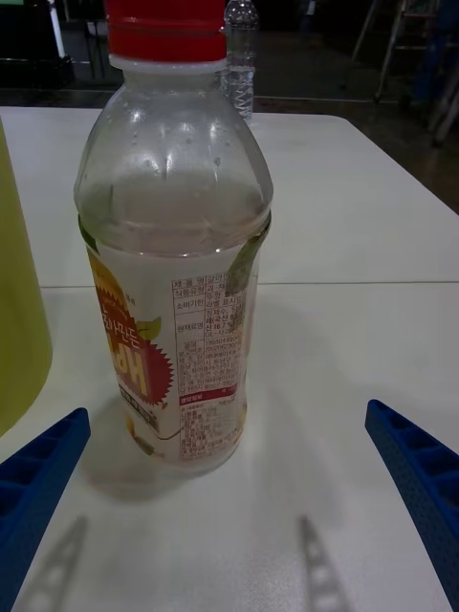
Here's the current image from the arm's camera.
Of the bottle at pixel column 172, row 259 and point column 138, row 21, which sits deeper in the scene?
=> Farther: the bottle at pixel column 172, row 259
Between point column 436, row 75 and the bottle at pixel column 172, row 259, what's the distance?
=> Roughly 4.217 m in a straight line.
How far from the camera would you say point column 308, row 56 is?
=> 4.624 m from the camera.
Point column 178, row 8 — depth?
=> Looks like 0.086 m.
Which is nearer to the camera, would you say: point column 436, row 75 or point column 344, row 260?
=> Looks like point column 344, row 260.
